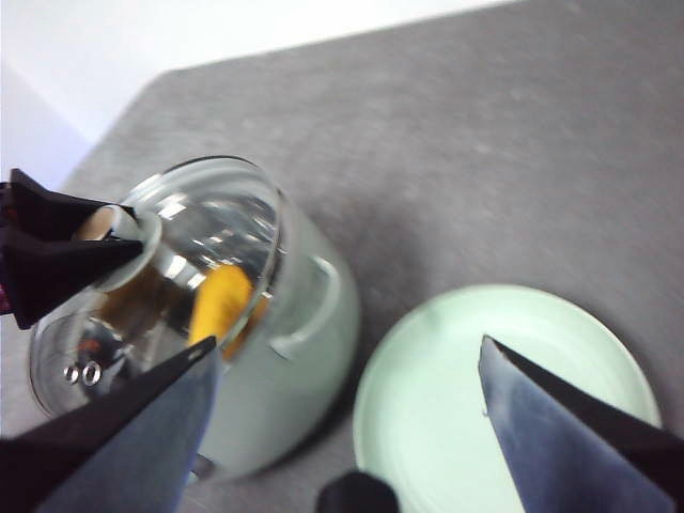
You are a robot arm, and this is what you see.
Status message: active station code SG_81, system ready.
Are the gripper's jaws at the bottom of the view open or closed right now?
Open
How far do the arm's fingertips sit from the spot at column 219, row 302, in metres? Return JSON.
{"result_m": 0.322}
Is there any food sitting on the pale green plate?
No, the plate has no food on it.
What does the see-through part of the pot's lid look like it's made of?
It looks like it's made of clear glass.
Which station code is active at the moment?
SG_81
